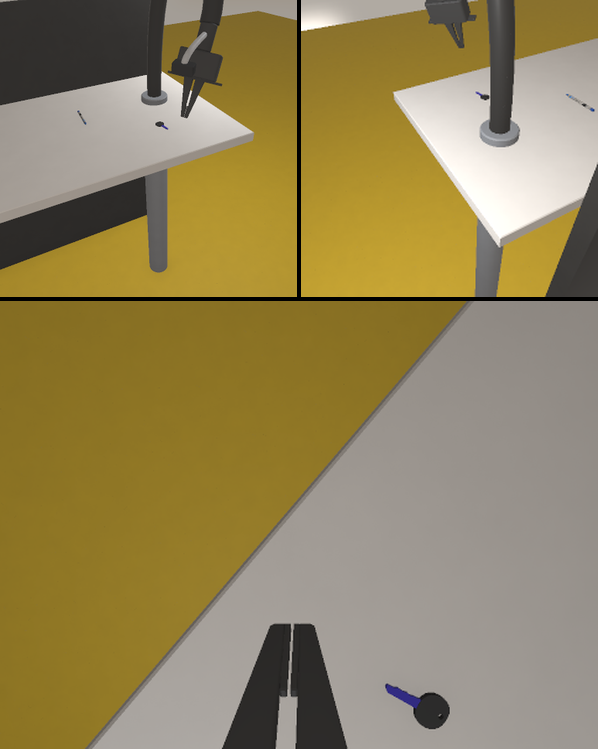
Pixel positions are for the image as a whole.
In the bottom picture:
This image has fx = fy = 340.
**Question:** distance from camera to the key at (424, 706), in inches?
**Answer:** Measured from the camera, the key at (424, 706) is 9.4 inches away.

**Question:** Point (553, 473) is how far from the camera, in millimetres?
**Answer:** The camera sees point (553, 473) at a depth of 242 millimetres.

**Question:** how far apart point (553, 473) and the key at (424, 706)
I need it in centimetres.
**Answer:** The 3D distance between point (553, 473) and the key at (424, 706) comes to 18.9 centimetres.

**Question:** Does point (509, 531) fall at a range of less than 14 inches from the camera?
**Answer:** yes

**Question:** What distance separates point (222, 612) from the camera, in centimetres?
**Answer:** Along the camera's viewing axis, point (222, 612) is 22.6 centimetres out.

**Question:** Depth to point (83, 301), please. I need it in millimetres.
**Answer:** The range from the camera to point (83, 301) is 1027 millimetres.

